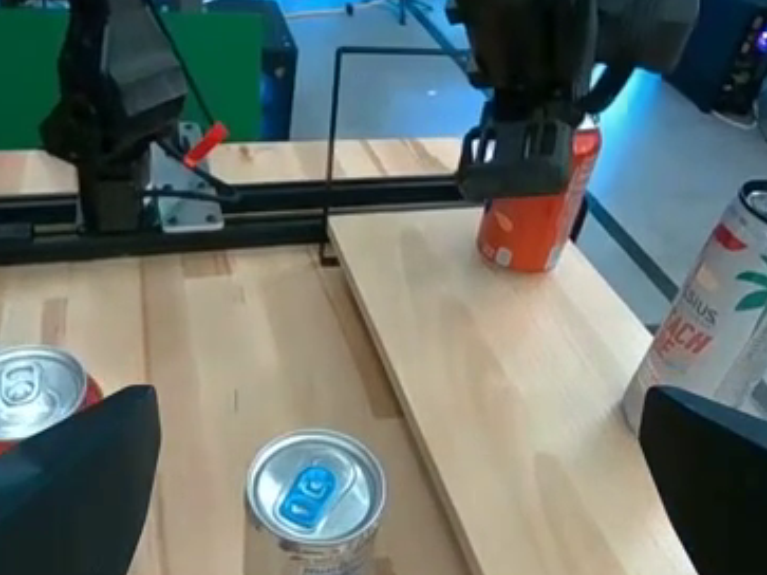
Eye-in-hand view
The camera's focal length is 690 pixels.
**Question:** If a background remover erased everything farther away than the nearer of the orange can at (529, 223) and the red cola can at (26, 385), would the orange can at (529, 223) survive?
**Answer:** No.

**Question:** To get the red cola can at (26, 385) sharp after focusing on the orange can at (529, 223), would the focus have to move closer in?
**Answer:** Yes.

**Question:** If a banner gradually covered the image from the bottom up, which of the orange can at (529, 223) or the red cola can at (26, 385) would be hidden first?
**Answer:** The red cola can.

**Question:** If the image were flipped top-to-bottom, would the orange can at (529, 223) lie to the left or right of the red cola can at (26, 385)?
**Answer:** Right.

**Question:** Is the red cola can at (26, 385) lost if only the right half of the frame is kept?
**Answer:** Yes.

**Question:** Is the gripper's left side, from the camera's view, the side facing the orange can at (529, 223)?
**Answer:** No.

